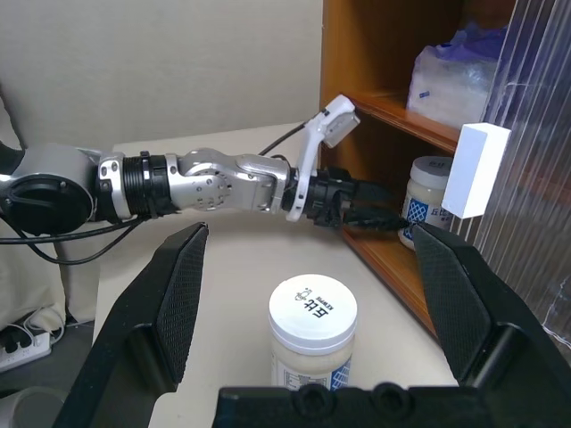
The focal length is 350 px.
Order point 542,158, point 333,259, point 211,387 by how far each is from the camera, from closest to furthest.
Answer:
point 542,158 < point 211,387 < point 333,259

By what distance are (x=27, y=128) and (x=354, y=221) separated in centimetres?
98.3

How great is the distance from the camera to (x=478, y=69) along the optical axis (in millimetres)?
246

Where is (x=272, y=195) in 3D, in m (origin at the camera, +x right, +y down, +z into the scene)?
(-0.008, -0.018, 0.350)

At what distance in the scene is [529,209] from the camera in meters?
0.205

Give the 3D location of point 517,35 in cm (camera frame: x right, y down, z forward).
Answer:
(12.5, -9.5, 18.4)

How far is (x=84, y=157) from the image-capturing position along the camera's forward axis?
0.303m

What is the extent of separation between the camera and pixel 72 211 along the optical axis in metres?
0.284

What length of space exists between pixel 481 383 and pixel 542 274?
0.178 m

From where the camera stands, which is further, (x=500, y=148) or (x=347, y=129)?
(x=347, y=129)

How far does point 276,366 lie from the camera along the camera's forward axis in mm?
221

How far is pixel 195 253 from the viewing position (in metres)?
0.097

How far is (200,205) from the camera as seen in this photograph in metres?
0.340

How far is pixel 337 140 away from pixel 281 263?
0.151 meters

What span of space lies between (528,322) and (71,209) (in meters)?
0.307

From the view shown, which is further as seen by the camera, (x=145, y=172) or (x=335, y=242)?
(x=335, y=242)

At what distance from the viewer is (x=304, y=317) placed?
8.01 inches

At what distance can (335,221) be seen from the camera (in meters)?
0.358

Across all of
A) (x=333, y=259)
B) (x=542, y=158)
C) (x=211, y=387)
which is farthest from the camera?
(x=333, y=259)

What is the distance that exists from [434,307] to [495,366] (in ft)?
0.080

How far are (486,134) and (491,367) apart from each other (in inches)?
6.48

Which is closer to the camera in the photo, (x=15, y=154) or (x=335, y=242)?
(x=15, y=154)

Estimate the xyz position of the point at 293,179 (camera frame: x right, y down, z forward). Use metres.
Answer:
(0.013, -0.034, 0.347)
